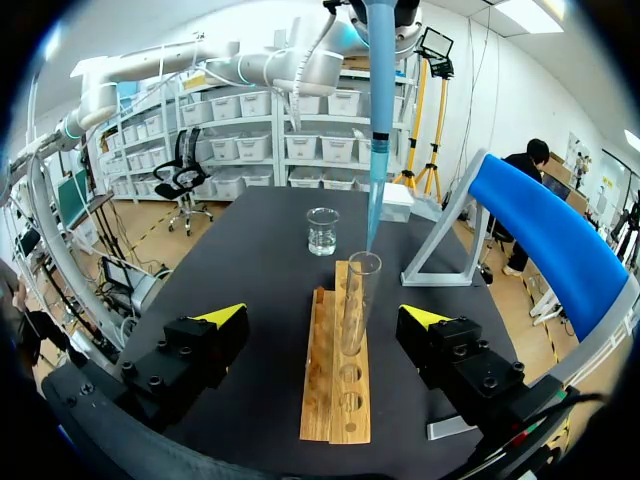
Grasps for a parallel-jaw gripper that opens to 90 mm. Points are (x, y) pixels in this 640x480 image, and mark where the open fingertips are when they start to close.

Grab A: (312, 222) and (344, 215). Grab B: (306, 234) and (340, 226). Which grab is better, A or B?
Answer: B

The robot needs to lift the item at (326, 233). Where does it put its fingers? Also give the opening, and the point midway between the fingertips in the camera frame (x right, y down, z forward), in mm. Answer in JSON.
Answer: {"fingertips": [[301, 228], [343, 229]], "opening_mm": 85, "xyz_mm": [-3, -9, 430]}

